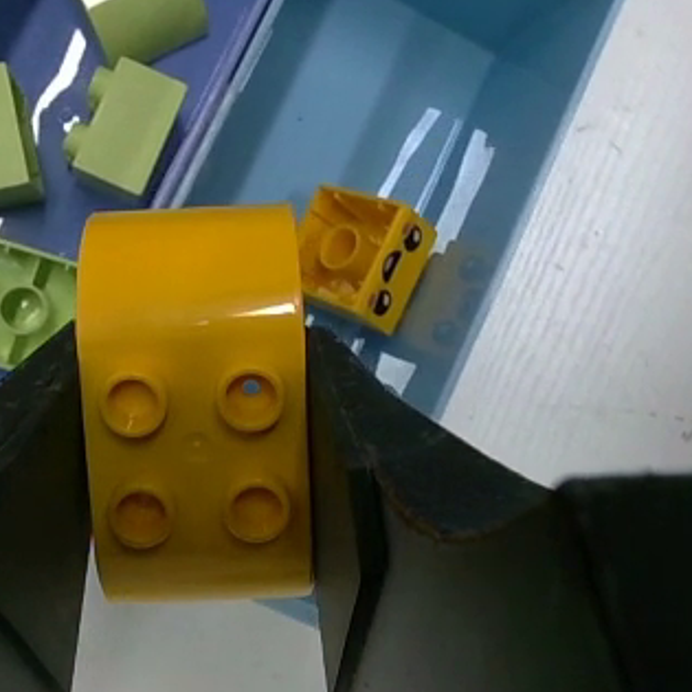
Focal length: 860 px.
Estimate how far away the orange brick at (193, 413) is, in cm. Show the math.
Physical span ~ 5.7 cm
Edges: (186, 210), (200, 599)
Span in the image = sqrt((200 - 186)**2 + (599 - 210)**2) = 389 px
Distance from the camera = focal length * physical span / span in the image = 860 * 5.7 / 389 = 12.6 cm
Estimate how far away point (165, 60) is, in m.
0.253
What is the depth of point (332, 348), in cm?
12.6
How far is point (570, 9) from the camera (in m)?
0.222
